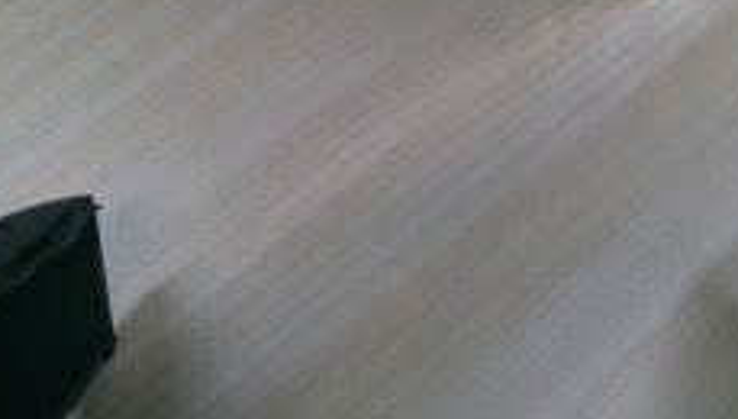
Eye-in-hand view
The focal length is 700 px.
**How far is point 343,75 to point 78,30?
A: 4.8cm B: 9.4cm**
A: 4.8cm

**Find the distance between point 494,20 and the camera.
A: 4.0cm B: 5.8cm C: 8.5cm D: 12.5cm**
D: 12.5cm

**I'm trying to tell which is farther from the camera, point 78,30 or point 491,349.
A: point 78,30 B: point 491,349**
A: point 78,30

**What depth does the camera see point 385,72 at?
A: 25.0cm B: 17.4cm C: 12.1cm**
C: 12.1cm

